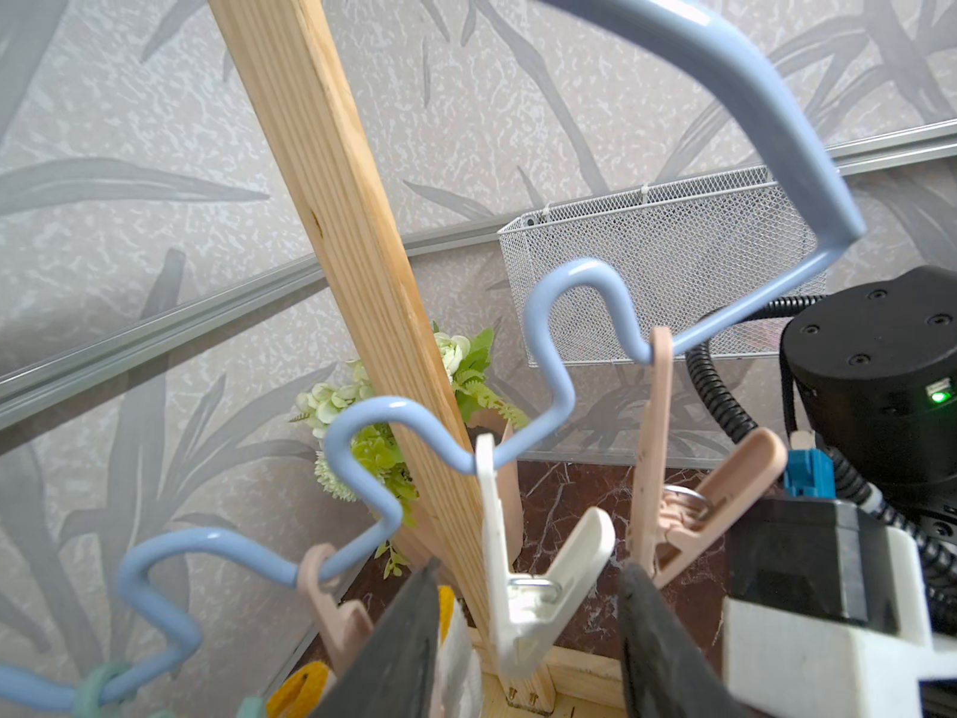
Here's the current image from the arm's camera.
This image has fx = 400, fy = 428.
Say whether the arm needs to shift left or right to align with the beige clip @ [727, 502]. right
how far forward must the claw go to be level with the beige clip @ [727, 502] It's 2.1cm.
